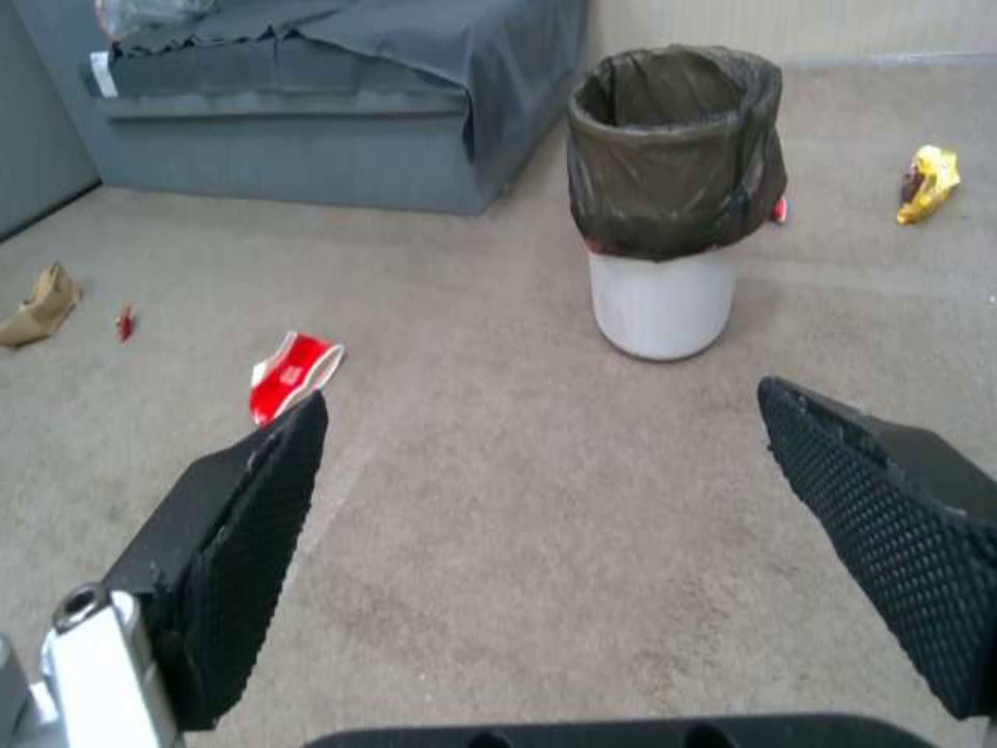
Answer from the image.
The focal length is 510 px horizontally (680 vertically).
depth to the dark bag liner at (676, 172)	56.4 cm
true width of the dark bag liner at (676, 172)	24.8 cm
